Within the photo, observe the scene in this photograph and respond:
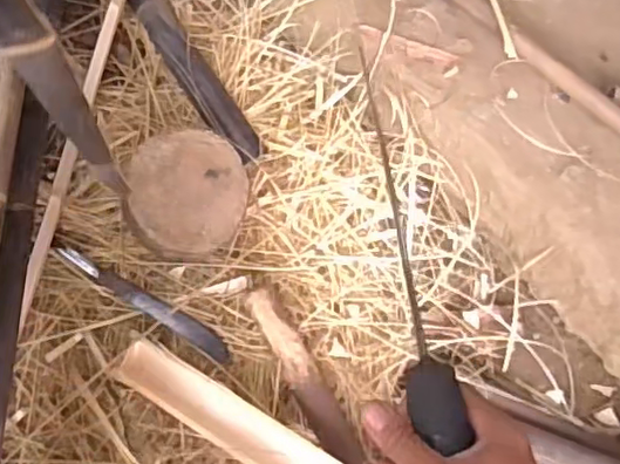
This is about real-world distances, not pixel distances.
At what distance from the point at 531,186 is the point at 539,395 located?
1.309 ft

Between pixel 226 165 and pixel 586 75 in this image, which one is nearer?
pixel 226 165

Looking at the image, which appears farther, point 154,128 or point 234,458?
point 154,128

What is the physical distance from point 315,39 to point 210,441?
34.60 inches

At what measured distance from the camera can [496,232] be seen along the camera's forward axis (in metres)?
1.476

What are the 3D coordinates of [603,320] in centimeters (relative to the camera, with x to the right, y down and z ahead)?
(52.4, 15.1, 141.4)

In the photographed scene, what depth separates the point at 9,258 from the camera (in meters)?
1.205

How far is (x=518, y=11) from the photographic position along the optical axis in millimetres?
1544

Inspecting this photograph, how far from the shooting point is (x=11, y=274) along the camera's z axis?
47.19 inches

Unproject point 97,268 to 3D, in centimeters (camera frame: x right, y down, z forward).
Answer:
(-44.2, 7.8, 140.1)

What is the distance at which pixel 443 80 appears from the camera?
145.6 cm

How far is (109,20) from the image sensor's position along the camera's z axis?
1.486 m

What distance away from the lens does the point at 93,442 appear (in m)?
1.283

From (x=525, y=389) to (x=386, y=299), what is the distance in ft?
0.994

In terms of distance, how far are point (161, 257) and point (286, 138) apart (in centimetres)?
38.3

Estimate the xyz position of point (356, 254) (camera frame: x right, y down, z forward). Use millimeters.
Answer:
(90, 42, 1488)

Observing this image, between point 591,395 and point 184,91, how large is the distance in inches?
40.40

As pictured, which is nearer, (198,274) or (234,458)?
(234,458)

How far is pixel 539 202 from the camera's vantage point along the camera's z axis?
1.417 metres

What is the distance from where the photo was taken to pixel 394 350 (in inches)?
56.86

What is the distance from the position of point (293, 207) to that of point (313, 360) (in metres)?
0.313
